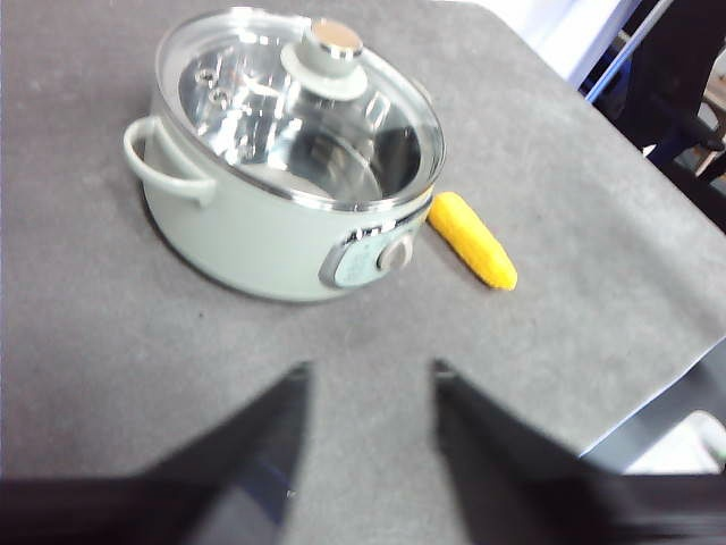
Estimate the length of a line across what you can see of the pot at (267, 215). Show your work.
True size ~ 22.4 cm
Edges: (152, 105), (429, 209)
Size in the image = sqrt((429 - 152)**2 + (209 - 105)**2) = 296 px
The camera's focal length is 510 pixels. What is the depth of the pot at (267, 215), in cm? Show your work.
Depth = focal length * true size / size in the image = 510 * 22.4 / 296 = 38.6 cm
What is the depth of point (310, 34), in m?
0.377
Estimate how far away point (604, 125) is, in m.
0.940
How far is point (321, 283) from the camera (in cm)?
41.9
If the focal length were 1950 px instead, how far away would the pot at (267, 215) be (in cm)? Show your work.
Depth = focal length * true size / size in the image = 1950 * 22.4 / 296 = 147.6 cm
